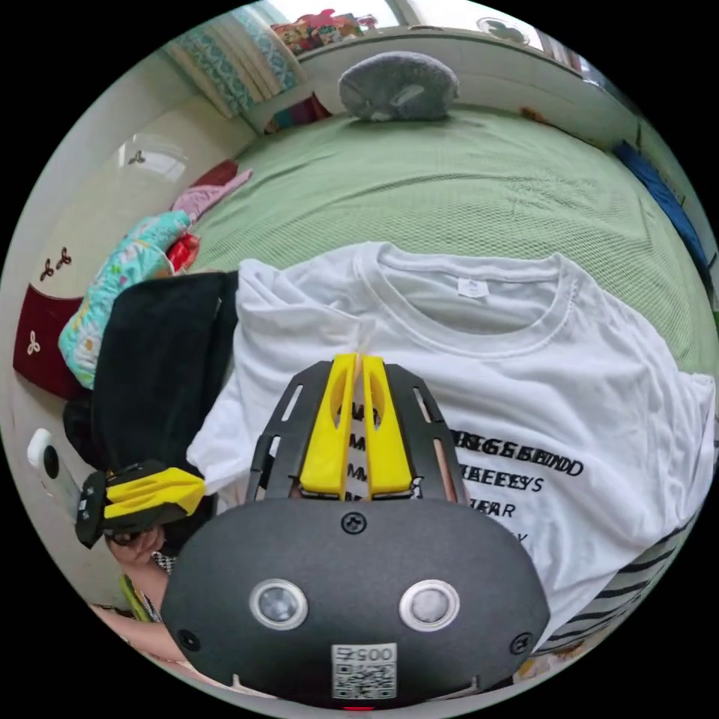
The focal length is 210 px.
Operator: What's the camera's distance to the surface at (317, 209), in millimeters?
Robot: 294 millimeters
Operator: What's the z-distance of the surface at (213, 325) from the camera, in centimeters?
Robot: 19.6 centimeters
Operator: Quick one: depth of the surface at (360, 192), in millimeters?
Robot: 281 millimeters
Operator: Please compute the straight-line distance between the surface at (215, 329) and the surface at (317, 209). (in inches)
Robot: 10.1 inches
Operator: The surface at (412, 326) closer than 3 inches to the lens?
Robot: no
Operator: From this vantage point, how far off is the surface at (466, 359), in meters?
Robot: 0.165 meters
